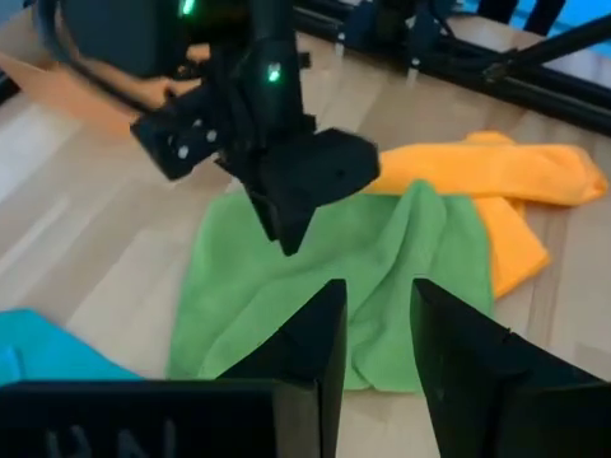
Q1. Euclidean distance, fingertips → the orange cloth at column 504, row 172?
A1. 14.3 inches

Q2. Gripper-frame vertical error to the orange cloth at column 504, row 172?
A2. 1.2 inches down

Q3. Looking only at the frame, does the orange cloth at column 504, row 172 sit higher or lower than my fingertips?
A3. higher

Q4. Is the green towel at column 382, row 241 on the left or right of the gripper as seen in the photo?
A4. right

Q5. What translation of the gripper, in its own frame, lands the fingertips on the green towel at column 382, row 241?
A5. 1.3 inches right, 3.4 inches down, 10.8 inches forward

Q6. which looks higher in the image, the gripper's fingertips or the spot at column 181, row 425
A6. the gripper's fingertips

